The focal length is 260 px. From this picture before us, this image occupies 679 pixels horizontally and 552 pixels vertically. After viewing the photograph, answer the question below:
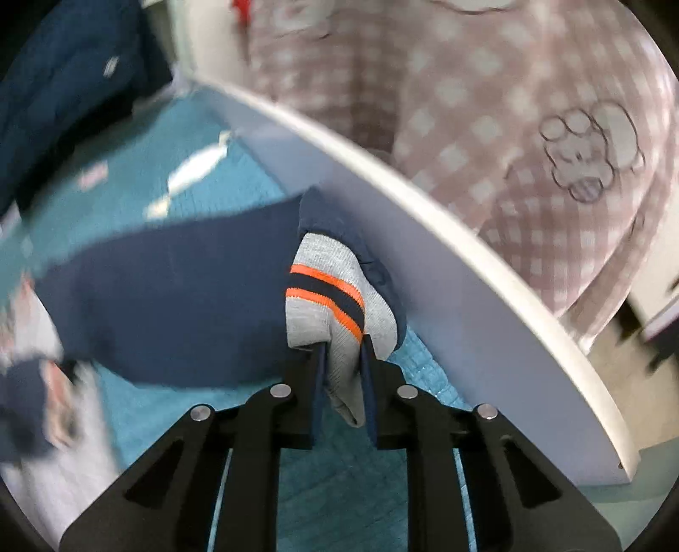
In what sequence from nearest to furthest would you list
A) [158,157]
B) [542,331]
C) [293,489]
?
[542,331] < [293,489] < [158,157]

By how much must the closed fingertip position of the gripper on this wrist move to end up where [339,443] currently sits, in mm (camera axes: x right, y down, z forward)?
(-1, 72, 17)

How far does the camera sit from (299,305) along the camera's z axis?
11.8 centimetres

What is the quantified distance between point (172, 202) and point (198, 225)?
0.083 m

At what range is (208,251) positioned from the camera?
232 mm

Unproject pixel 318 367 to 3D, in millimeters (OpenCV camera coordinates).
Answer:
(-8, 32, 90)

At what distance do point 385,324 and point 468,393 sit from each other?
99 millimetres

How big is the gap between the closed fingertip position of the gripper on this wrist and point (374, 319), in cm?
2.3

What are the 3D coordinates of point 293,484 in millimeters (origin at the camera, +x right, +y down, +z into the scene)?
(-30, 135, 129)

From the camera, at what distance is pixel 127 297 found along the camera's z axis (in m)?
0.205

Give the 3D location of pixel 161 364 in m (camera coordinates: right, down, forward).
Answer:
(-0.149, 0.073, 0.172)

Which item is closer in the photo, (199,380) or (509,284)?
(509,284)

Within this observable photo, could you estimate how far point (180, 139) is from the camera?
38.5 centimetres

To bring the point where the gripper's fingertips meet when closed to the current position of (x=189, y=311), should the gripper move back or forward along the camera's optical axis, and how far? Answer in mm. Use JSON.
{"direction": "forward", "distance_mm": 70}

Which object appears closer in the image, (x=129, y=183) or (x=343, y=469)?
(x=343, y=469)

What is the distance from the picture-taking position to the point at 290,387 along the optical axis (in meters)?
0.079

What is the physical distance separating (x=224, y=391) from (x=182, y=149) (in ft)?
1.347

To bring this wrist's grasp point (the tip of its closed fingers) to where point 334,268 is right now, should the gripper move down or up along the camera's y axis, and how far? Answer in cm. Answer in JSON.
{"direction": "up", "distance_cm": 4.1}

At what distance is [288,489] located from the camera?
4.98 inches

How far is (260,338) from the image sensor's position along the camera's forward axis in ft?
0.606

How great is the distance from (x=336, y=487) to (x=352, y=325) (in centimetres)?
11.3

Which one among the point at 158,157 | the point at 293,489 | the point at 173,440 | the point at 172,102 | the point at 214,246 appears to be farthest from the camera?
the point at 172,102

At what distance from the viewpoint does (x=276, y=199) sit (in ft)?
0.874

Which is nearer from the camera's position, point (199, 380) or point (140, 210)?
point (199, 380)

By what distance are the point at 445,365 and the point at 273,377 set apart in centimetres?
12.7

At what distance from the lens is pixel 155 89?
41.7 centimetres
